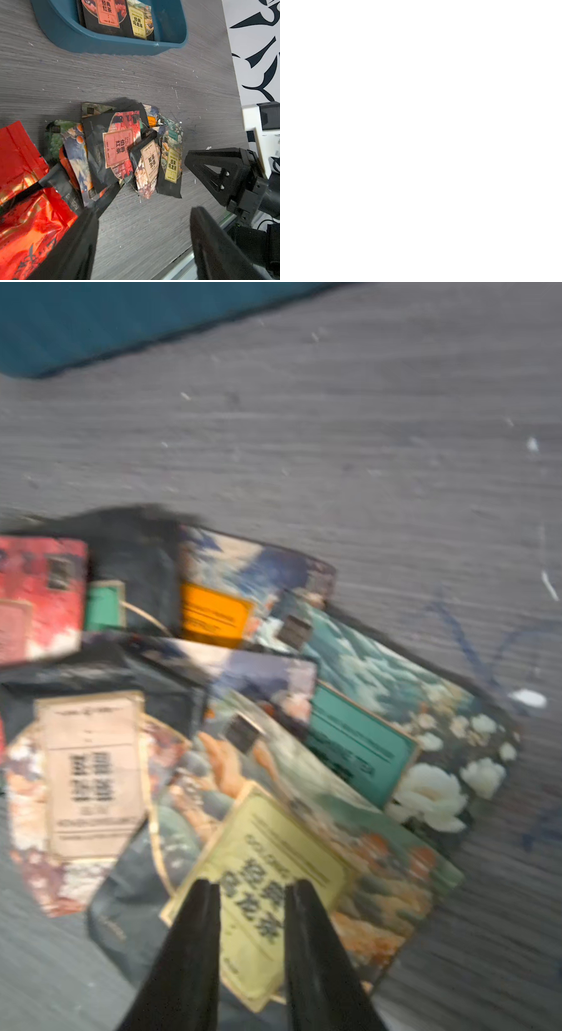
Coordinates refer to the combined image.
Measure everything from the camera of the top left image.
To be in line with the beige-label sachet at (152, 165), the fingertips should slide 2 cm to the right.
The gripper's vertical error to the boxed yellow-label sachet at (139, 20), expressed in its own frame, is 9 cm up.
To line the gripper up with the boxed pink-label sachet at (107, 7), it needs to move 5 cm to the left.
